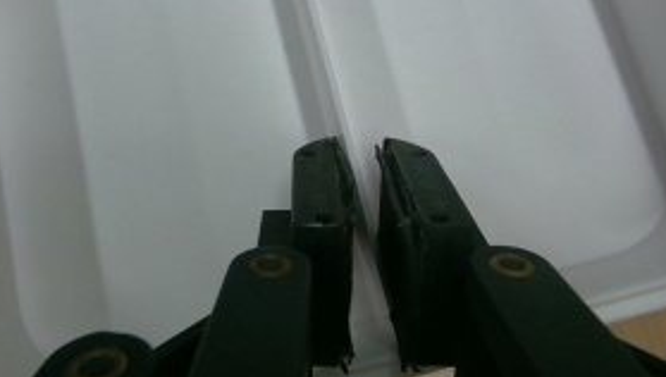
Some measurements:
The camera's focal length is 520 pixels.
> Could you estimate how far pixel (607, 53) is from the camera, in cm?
~18.7 cm
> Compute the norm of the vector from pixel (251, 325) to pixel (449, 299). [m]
~0.033 m
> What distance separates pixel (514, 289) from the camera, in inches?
~2.6 in
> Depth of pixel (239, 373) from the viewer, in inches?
~2.2 in
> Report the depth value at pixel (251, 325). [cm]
~6.1 cm
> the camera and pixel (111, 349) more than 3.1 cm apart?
yes
